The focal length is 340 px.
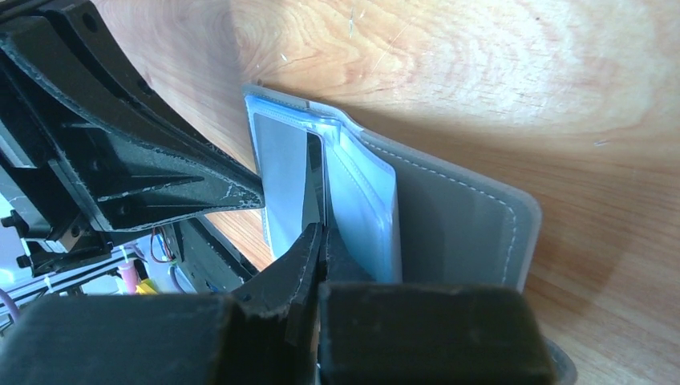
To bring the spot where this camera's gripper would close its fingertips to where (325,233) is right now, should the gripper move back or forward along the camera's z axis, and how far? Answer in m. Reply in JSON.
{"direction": "back", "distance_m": 0.019}

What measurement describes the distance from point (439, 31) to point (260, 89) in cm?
10.4

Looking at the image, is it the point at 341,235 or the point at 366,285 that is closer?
the point at 366,285

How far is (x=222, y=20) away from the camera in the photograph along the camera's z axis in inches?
7.36

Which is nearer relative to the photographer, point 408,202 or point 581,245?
point 581,245

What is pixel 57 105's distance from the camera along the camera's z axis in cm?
13.9

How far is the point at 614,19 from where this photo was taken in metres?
0.07

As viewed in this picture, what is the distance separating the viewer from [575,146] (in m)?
0.08

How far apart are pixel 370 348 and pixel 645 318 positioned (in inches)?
3.48

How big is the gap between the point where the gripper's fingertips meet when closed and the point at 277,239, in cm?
5.4

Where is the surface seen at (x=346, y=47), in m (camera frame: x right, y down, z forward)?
(0.003, -0.052, 0.126)

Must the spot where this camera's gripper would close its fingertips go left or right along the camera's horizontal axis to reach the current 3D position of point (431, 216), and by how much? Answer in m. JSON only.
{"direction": "right", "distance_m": 0.038}

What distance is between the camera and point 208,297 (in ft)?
0.11

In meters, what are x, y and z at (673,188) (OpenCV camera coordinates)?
(0.069, -0.001, 0.070)

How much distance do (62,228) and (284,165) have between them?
0.11 meters

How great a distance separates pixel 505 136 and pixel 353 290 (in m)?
0.08

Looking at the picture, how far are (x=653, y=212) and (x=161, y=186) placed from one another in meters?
0.18

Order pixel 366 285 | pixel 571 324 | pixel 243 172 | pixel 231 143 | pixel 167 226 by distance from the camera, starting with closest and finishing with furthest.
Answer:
pixel 366 285
pixel 571 324
pixel 243 172
pixel 231 143
pixel 167 226

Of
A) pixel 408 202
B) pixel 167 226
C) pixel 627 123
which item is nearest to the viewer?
pixel 627 123

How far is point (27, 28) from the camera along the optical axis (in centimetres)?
12.2

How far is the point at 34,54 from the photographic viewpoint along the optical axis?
0.401 ft

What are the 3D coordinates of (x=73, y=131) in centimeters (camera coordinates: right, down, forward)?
(-11.4, -2.5, 14.8)

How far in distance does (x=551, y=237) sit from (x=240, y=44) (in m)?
0.17

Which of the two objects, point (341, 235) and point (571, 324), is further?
point (341, 235)

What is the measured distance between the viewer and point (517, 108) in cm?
8.8

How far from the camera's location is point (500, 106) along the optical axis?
0.09 m

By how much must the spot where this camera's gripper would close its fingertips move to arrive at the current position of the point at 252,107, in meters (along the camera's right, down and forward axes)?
(-0.037, -0.060, 0.024)
